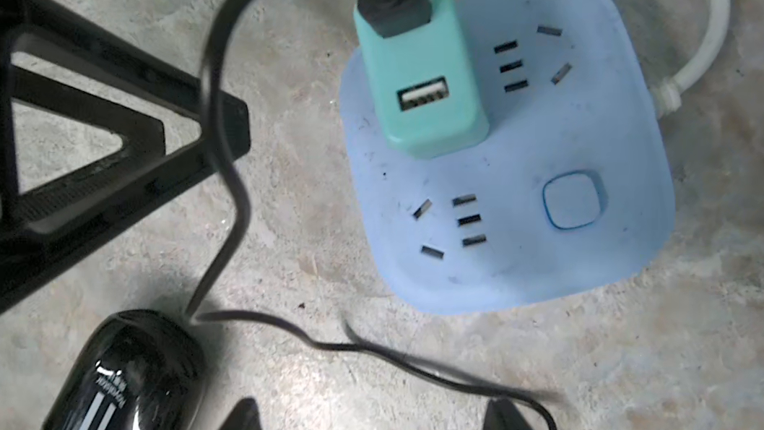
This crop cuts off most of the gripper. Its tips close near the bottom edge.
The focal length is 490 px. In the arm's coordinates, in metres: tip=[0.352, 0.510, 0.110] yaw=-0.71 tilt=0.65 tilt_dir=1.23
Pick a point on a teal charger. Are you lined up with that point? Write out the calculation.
Teal charger: pixel (424, 82)
Where the gripper would land, going straight down: (430, 330)
Offset right in the image ≈ 0.009 m
Offset up in the image ≈ 0.069 m
Image right, in the arm's axes = (cos(yaw), sin(yaw)) = (cos(-0.71), sin(-0.71)) = (0.758, -0.652)
Image up, in the arm's axes = (-sin(yaw), cos(yaw)) = (0.652, 0.758)
Move = offset right × image right + offset up × image up = 0.009 × (0.758, -0.652) + 0.069 × (0.652, 0.758) = (0.052, 0.046) m
New position = tip + move = (0.352, 0.510) + (0.052, 0.046) = (0.404, 0.556) m
Distance to move = √(0.052² + 0.046²) = 0.069 m
Lined up (within 0.02 m)? 0.069 ≥ 0.02, so no
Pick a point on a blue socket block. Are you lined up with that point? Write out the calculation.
Blue socket block: pixel (522, 264)
Where the gripper would land, going straight down: (430, 330)
Offset right in the image ≈ 0.033 m
Offset up in the image ≈ 0.026 m
Image right, in the arm's axes = (cos(yaw), sin(yaw)) = (cos(-0.71), sin(-0.71)) = (0.758, -0.652)
Image up, in the arm's axes = (-sin(yaw), cos(yaw)) = (0.652, 0.758)
Move = offset right × image right + offset up × image up = 0.033 × (0.758, -0.652) + 0.026 × (0.652, 0.758) = (0.042, -0.002) m
New position = tip + move = (0.352, 0.510) + (0.042, -0.002) = (0.394, 0.508) m
Distance to move = √(0.042² + (-0.002)²) = 0.042 m
Lined up (within 0.02 m)? 0.042 ≥ 0.02, so no
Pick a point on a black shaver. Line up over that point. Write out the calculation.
Black shaver: pixel (122, 407)
Where the gripper would land, going straight down: (430, 330)
Offset right in the image ≈ -0.119 m
Offset up in the image ≈ -0.031 m
Image right, in the arm's axes = (cos(yaw), sin(yaw)) = (cos(-0.71), sin(-0.71)) = (0.758, -0.652)
Image up, in the arm's axes = (-sin(yaw), cos(yaw)) = (0.652, 0.758)
Move = offset right × image right + offset up × image up = -0.119 × (0.758, -0.652) + (-0.031) × (0.652, 0.758) = (-0.110, 0.054) m
New position = tip + move = (0.352, 0.510) + (-0.110, 0.054) = (0.242, 0.564) m
Distance to move = √((-0.110)² + 0.054²) = 0.123 m
Already lined up (within 0.02 m)? 0.123 ≥ 0.02, so no
